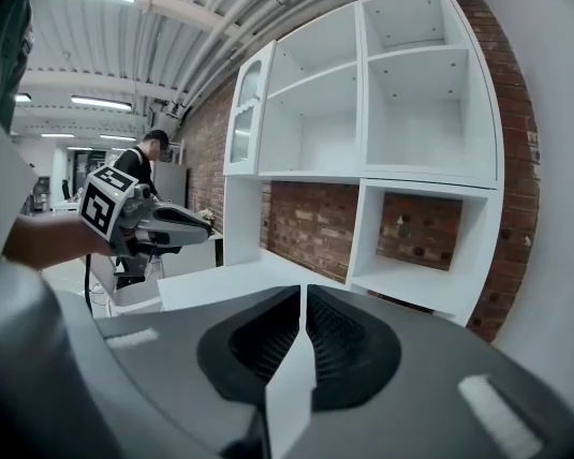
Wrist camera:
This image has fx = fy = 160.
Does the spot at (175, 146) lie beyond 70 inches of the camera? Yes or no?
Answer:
Yes
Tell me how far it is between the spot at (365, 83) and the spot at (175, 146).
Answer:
146.4 inches
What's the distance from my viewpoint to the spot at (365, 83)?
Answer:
11.3 inches
